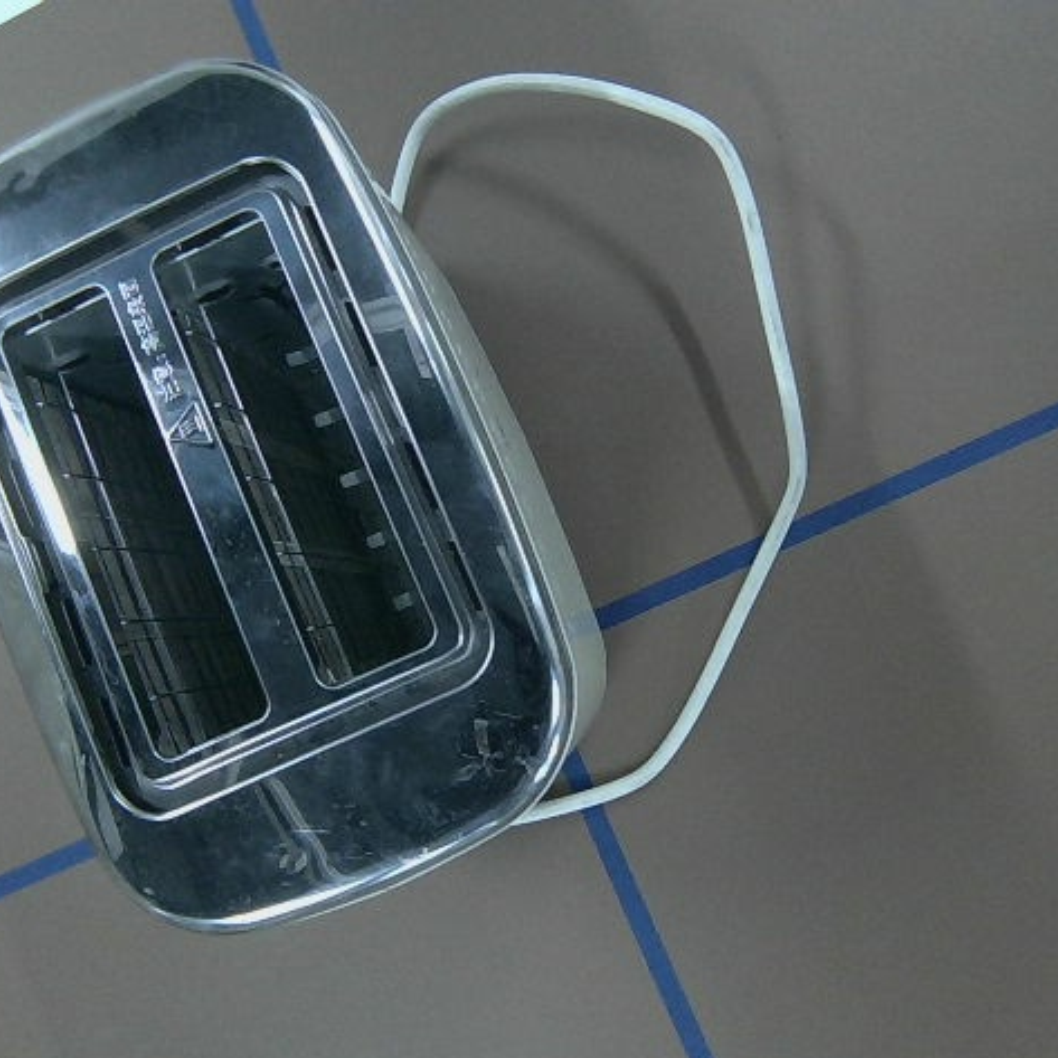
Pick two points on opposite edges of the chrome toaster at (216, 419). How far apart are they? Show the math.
Physical size ≈ 24.9 cm
Edge pixels: (90, 110), (403, 879)
Size in the image = √((403 - 90)² + (879 - 110)²) = 830 px
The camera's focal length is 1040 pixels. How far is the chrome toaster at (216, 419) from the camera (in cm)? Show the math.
Distance = focal length · physical size / size in the image = 1040 · 24.9 / 830 = 31.2 cm
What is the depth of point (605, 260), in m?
0.483
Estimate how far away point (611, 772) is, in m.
0.468
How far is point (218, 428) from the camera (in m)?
0.308
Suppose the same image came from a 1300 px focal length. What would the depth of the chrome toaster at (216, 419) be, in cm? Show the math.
Distance = focal length · physical size / size in the image = 1300 · 24.9 / 830 = 39.0 cm
